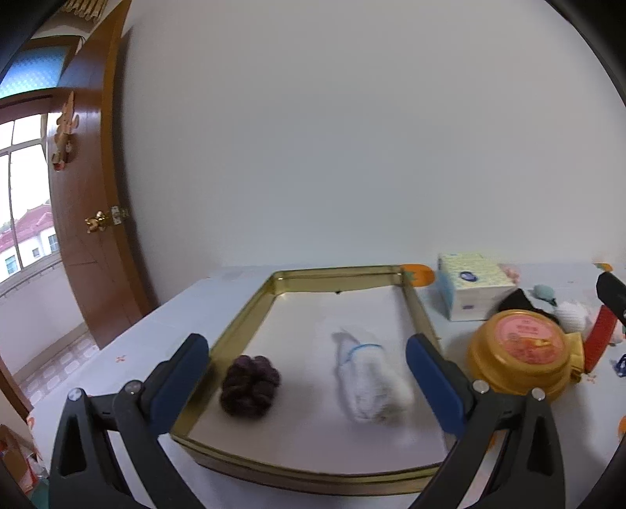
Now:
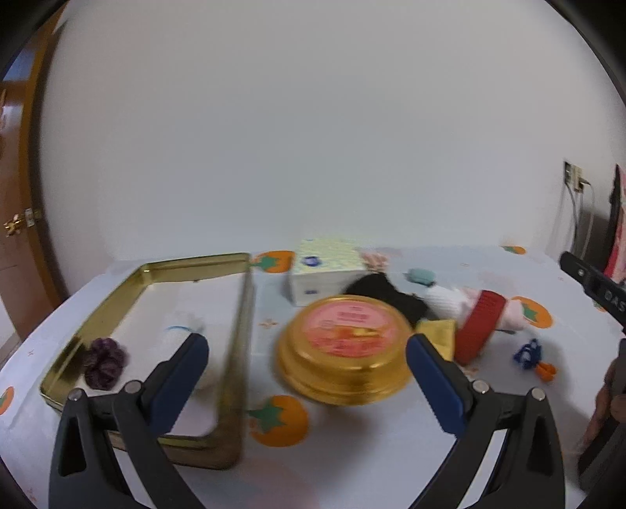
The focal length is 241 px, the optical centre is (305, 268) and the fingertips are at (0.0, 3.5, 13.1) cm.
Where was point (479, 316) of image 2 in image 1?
[600, 329]
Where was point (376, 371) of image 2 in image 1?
[555, 375]
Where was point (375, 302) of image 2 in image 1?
[537, 316]
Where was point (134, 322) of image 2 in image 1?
[273, 336]
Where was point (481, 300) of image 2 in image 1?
[601, 314]
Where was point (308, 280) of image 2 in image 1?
[468, 295]
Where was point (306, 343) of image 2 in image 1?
[507, 354]
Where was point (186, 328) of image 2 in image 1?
[377, 345]
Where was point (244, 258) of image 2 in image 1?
[389, 270]
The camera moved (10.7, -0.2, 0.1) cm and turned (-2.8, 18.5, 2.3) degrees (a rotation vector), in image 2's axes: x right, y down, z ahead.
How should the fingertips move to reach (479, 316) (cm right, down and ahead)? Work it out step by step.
Match in image 1: (600, 329)
Lens distortion: too large to triangulate
Depth by eye ≈ 19.4 cm
Right of the camera ≈ 17.7 cm
Down from the camera ≈ 4.9 cm
From the fingertips = (right, down, depth) - fingertips = (17.7, 4.9, 19.4) - (0.0, 3.5, 13.1) = (17.7, 1.4, 6.3) cm
Would closing now pinch that exact spot? no
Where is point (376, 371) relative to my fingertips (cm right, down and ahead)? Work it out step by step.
Match in image 1: (555, 375)
Lens distortion: too large to triangulate
Depth by eye ≈ 14.8 cm
Right of the camera ≈ 4.8 cm
Down from the camera ≈ 7.0 cm
From the fingertips = (right, down, depth) - fingertips = (4.8, 7.0, 14.8) - (0.0, 3.5, 13.1) = (4.8, 3.5, 1.7) cm
Would closing now pinch that exact spot? no
